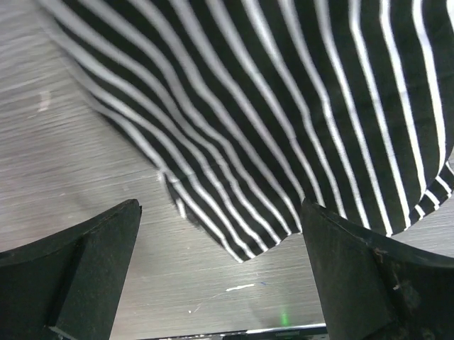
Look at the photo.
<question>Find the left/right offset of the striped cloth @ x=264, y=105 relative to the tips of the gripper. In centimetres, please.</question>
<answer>2.3 centimeters to the right</answer>
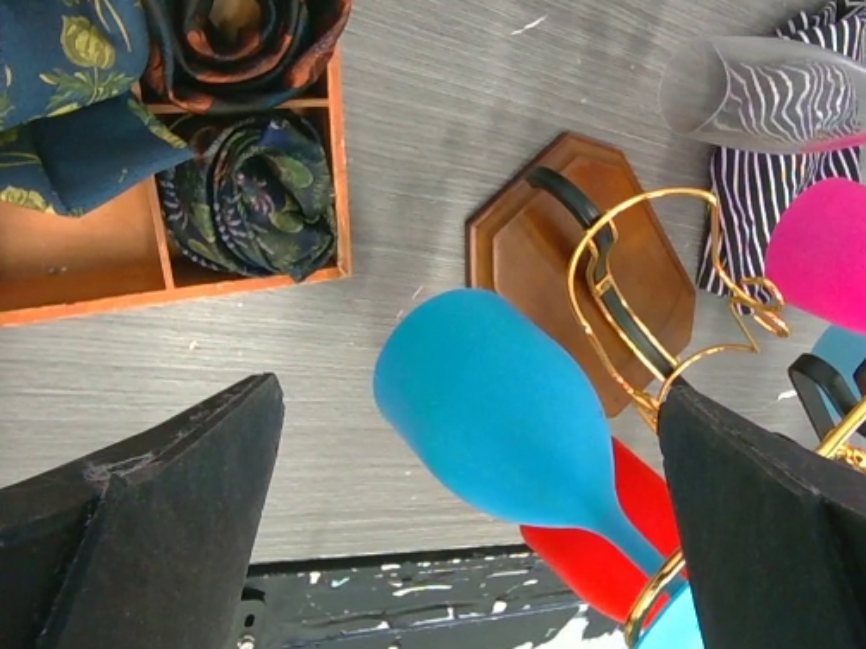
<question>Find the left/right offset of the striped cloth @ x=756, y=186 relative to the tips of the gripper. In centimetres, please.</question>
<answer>21.1 centimeters to the right</answer>
